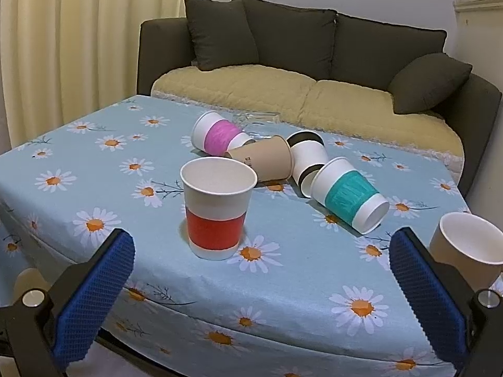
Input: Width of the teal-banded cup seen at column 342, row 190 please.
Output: 6.1 centimeters.
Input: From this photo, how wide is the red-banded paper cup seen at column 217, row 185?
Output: 5.8 centimeters.
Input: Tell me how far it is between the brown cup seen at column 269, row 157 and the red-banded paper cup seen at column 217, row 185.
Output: 16.8 centimeters.
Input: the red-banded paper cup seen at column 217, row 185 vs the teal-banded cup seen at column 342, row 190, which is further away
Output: The teal-banded cup.
